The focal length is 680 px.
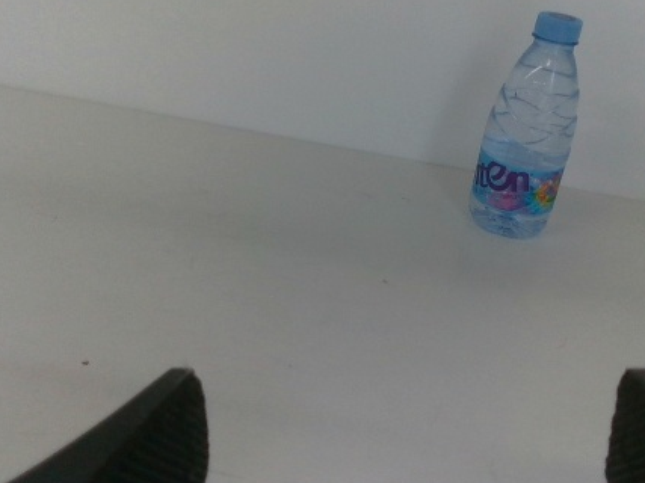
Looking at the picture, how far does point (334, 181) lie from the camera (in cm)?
59.1

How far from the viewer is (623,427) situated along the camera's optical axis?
0.359ft

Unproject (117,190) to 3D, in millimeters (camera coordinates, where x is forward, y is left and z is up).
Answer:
(533, 155, 38)

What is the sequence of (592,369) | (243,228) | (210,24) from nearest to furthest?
(592,369)
(243,228)
(210,24)

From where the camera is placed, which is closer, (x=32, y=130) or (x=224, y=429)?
(x=224, y=429)

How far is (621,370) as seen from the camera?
400mm

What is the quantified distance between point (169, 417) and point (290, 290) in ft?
1.117

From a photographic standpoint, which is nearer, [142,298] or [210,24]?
[142,298]

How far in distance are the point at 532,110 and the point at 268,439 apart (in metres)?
0.300

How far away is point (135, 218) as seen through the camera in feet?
1.642

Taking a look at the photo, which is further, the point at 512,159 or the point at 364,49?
the point at 364,49

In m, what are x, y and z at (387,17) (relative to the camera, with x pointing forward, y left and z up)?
(0.589, -0.056, 0.195)

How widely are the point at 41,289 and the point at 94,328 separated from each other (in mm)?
51

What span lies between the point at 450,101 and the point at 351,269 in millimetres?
228

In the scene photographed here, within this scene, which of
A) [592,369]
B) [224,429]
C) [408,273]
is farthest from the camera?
[408,273]

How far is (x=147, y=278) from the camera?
0.438m

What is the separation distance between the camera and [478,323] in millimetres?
428

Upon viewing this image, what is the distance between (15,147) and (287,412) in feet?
1.185

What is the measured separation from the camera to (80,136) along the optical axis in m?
0.608

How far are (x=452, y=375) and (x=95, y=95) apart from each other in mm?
470

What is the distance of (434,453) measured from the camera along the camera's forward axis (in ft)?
1.088

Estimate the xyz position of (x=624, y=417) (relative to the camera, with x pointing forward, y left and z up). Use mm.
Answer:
(109, -49, -29)

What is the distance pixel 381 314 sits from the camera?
42.9cm
